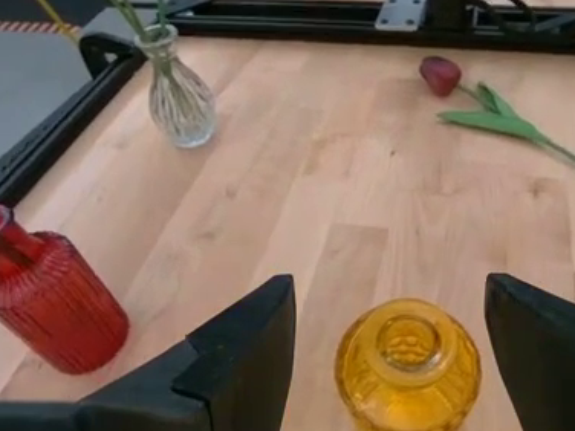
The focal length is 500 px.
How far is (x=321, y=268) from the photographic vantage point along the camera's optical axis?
0.385 meters

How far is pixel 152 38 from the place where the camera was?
447mm

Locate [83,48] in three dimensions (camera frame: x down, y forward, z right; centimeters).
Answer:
(-21.3, 66.0, -25.6)

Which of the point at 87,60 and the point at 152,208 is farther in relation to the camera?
the point at 87,60

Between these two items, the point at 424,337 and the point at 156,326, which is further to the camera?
the point at 156,326

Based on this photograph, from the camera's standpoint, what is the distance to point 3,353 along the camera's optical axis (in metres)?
0.381

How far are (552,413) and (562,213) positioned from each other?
356 millimetres

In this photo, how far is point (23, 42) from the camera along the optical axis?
2.830 meters

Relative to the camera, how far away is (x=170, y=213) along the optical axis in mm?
455

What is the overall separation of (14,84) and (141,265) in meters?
2.485

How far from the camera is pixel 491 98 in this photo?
1.578ft

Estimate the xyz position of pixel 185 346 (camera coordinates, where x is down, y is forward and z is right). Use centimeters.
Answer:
(1.9, 7.5, -1.5)

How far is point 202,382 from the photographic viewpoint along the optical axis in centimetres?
6.4

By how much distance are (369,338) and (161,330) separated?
192 mm

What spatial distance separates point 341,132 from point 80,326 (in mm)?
291

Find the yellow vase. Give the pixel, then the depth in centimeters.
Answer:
(409, 376), 21.6 centimeters

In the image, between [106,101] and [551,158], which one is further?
[106,101]

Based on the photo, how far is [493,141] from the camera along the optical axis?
44.9 centimetres
